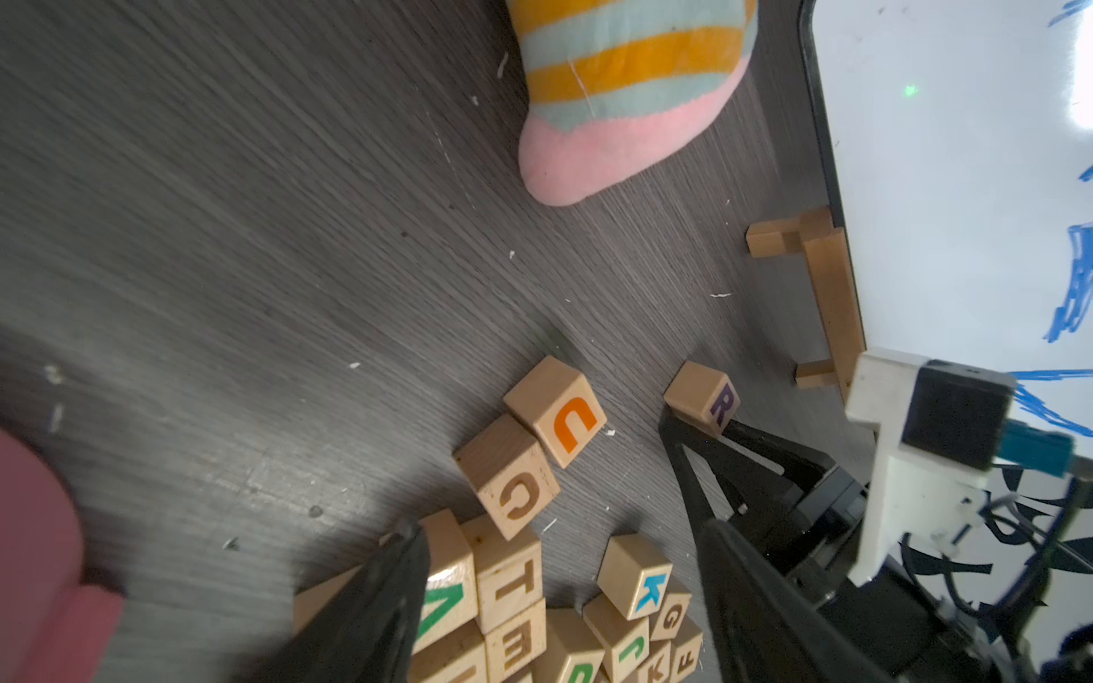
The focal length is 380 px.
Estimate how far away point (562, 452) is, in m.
0.16
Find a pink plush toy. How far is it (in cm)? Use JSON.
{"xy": [632, 67], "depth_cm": 10.3}
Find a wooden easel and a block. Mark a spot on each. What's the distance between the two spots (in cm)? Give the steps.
Wooden easel: pixel (806, 233), depth: about 22.1 cm
Block: pixel (552, 402), depth: about 15.5 cm
Gap across the image: about 16.6 cm
Depth gap = 22.1 - 15.5 = 6.6 cm
Straight-line distance = sqrt(gap across the image^2 + depth gap^2) = sqrt(16.6^2 + 6.6^2) = 17.9 cm
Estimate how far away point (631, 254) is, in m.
0.20
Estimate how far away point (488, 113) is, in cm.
14.7
